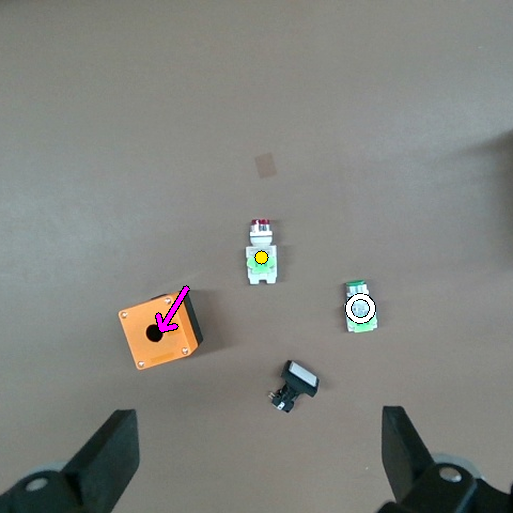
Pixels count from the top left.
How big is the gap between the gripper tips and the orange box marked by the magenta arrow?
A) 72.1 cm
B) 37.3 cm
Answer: B
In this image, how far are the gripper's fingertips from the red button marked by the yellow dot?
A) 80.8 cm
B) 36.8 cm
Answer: B
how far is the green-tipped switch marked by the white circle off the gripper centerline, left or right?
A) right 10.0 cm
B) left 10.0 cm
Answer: A
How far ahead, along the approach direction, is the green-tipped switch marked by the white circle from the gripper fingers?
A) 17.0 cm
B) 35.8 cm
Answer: B
